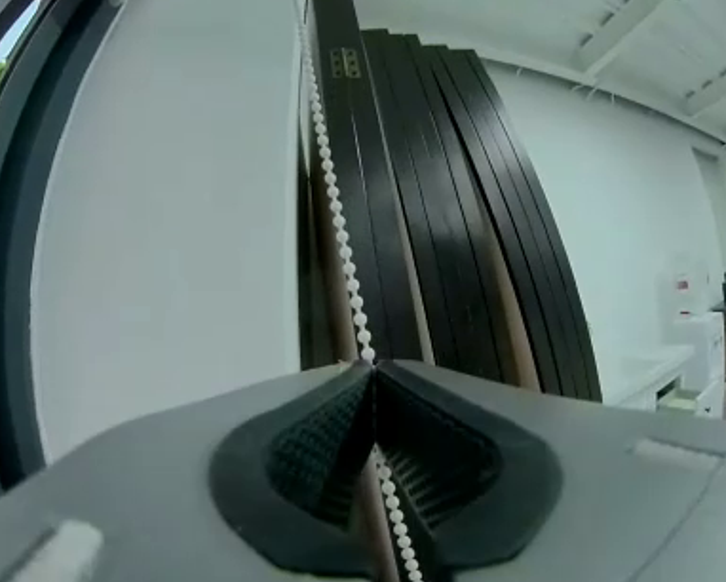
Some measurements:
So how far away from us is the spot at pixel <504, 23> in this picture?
roughly 1.183 meters
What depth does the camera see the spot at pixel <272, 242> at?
roughly 0.213 meters
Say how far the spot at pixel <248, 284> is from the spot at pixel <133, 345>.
roughly 0.109 meters
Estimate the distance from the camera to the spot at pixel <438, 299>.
roughly 0.410 meters
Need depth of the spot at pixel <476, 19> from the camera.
roughly 1.178 meters
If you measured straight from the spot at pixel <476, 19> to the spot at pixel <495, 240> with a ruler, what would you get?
roughly 1.778 meters
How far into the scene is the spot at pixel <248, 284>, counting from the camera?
roughly 0.210 meters
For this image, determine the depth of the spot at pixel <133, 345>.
roughly 0.198 meters
